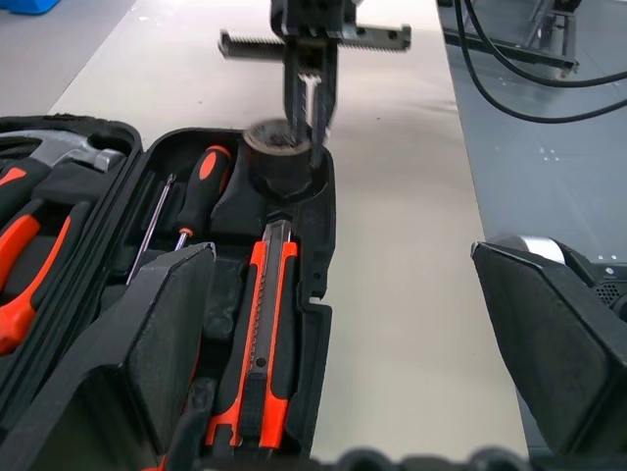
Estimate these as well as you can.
Less than 0.1 meters from the camera: is that where the spot at pixel 327,30 is? True or false?
false
How far does the spot at pixel 433,50 lie from the point of view of this shot?
0.436 meters
Say the depth of the spot at pixel 97,34.
0.438 meters
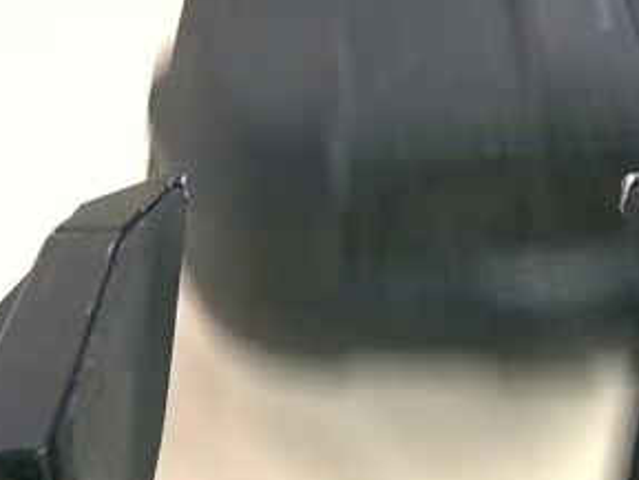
Less than 0.04 meters from the camera: is that where the spot at pixel 45,306 is? True or false?
false
How far does the spot at pixel 328,434 lie from the point of view of this shot?
0.161 meters
Say the depth of the spot at pixel 299,474.
0.157 meters
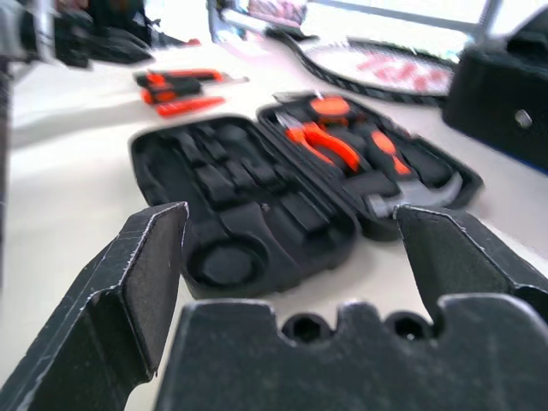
Less than 0.96 meters from the camera: is that where the spot at pixel 247,139 is? True or false?
true
How far does the spot at pixel 294,42 lie from the point of view of this shot?
0.693 meters
Say the depth of the spot at pixel 144,98.
0.488 meters
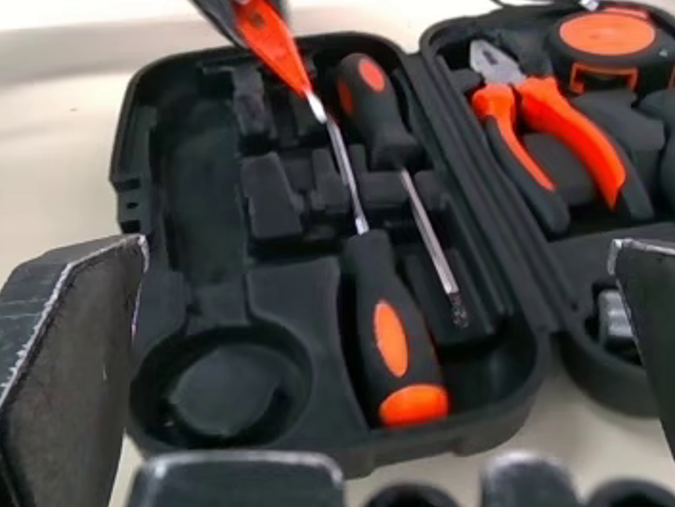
Less than 0.15 meters from the camera: is that where the spot at pixel 570,393 is? True or false?
false
How far does the spot at pixel 62,280 lie from the point of view of this shot?
0.074 meters
Say the depth of the spot at pixel 56,324.
0.069 meters
